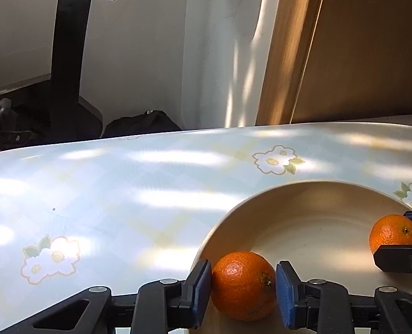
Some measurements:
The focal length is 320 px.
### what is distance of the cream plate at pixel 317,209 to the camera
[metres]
Approx. 0.224m

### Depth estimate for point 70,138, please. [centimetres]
Approx. 65.1cm

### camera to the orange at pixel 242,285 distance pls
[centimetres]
Approx. 14.2cm

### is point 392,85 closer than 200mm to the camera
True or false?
False

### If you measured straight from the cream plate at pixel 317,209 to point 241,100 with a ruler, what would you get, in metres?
Approx. 0.313m

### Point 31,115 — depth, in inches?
Approx. 23.3in

